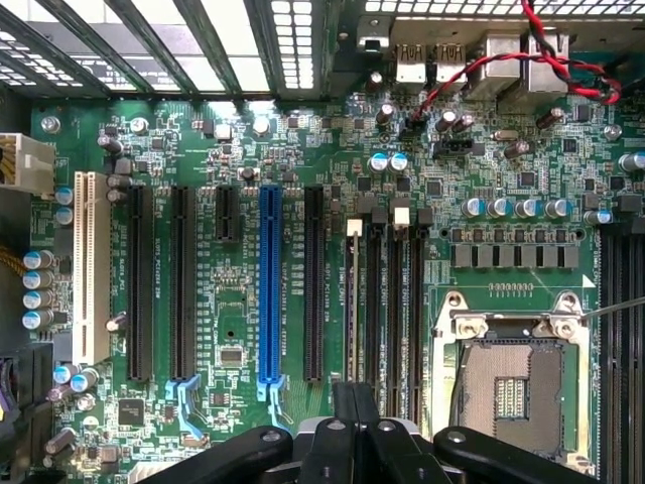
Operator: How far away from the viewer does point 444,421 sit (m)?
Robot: Around 0.189 metres.
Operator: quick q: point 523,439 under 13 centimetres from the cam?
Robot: No.
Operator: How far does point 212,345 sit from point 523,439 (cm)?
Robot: Around 15.7 centimetres.
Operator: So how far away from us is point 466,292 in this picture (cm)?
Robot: Around 19.1 centimetres.
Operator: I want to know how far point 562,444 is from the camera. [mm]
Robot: Around 190 millimetres.
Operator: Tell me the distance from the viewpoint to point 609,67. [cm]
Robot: Around 18.7 centimetres.
